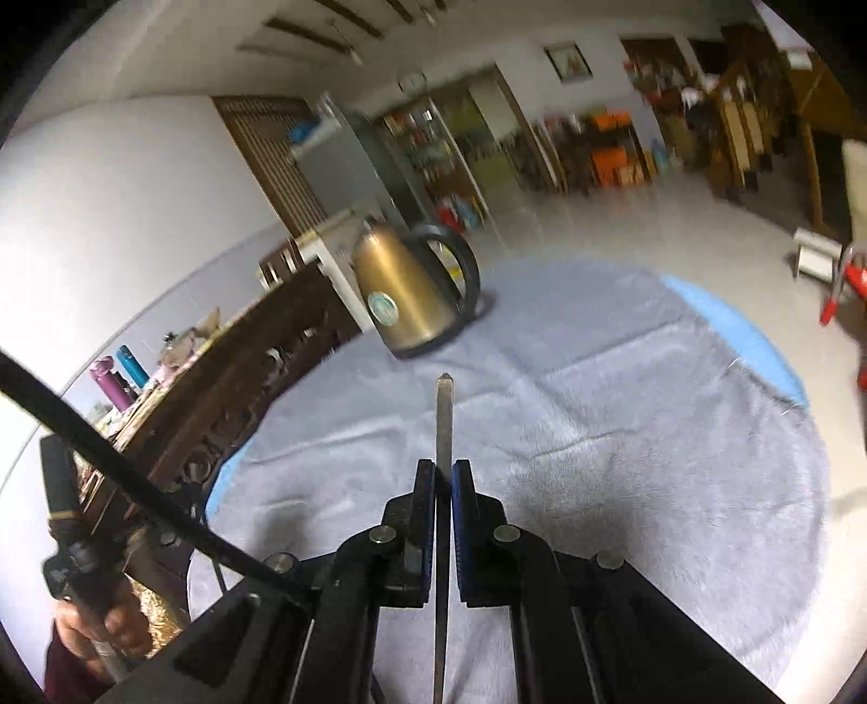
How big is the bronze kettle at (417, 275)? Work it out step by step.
Physical size ≈ 17.4 cm
Edges: (399, 233), (446, 341)
Apparent size = sqrt((446 - 399)^2 + (341 - 233)^2) = 118 px
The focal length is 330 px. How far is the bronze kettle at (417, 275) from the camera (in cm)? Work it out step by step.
Distance = focal length * physical size / apparent size = 330 * 17.4 / 118 = 48.7 cm
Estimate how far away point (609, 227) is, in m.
2.093
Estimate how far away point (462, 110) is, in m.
3.330
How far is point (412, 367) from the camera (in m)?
0.501
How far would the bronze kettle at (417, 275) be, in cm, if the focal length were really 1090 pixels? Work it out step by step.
Distance = focal length * physical size / apparent size = 1090 * 17.4 / 118 = 160.7 cm
